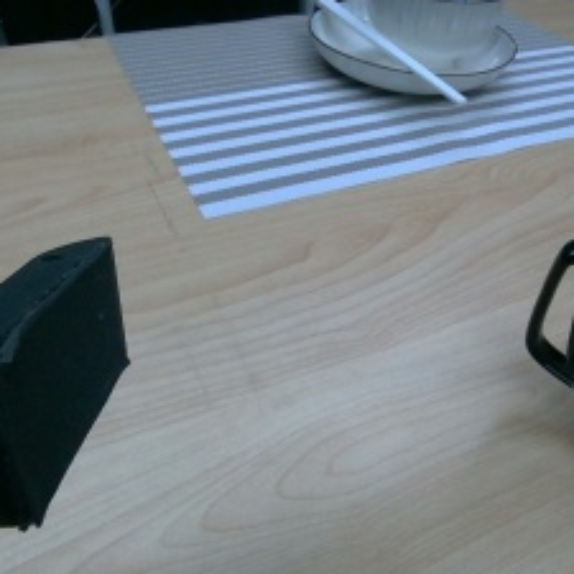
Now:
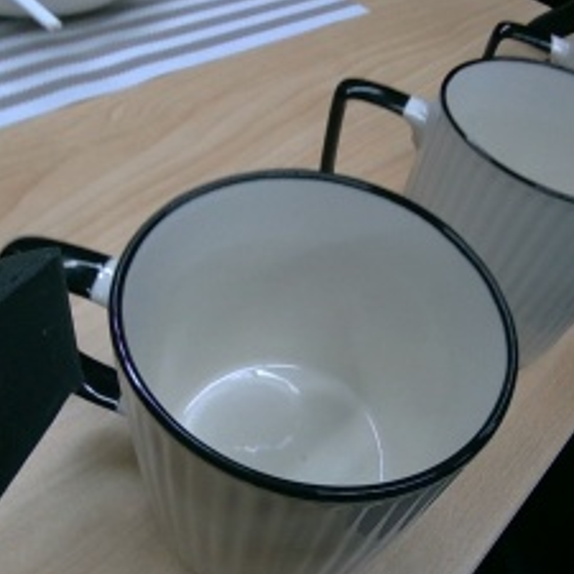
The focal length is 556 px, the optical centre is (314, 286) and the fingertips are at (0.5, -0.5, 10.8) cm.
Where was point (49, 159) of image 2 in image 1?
[450, 200]
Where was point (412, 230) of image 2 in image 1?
out of view
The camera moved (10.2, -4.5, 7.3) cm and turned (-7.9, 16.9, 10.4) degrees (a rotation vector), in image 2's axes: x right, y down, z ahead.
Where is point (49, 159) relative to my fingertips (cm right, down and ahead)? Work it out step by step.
Match in image 1: (450, 200)
Lens distortion: small
Corrected for the turn = (450, 200) rotated by (7.9, -16.9, -10.4) degrees = (261, 113)
Parallax in x = 261 - 49 = 212 px
Pixels from centre = 261 - 314 = -53 px
Depth = (focal length * move right - pixels from centre * move ahead) / parallax = (556 * 10.2 - (-53) * 7.3) / 212 = (5671.2 - (-386.9)) / 212 = 6058.1 / 212 = 28.6 cm
Right of the camera = (x - centre x) * depth / focal length = (49 - 314) * 28.6 / 556 = -13.6 cm
Down from the camera = (y - centre y) * depth / focal length = (159 - 286) * 28.6 / 556 = -6.5 cm
From the fingertips = (right, down, depth) - fingertips = (-13.6, -6.5, 28.6) - (0.5, -0.5, 10.8) = (-14.1, -6.0, 17.8) cm
Would closing now pinch that exact spot? no
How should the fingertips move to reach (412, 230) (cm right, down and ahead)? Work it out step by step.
Match in image 1: out of view, so can't triangulate
Depth by eye: about 14.9 cm
Right of the camera = (x - centre x) * depth / focal length = (412 - 314) * 14.9 / 556 = 2.6 cm
Down from the camera = (y - centre y) * depth / focal length = (230 - 286) * 14.9 / 556 = -1.5 cm
From the fingertips = (right, down, depth) - fingertips = (2.6, -1.5, 14.9) - (0.5, -0.5, 10.8) = (2.1, -1.0, 4.1) cm
Would closing now pinch that exact spot? no
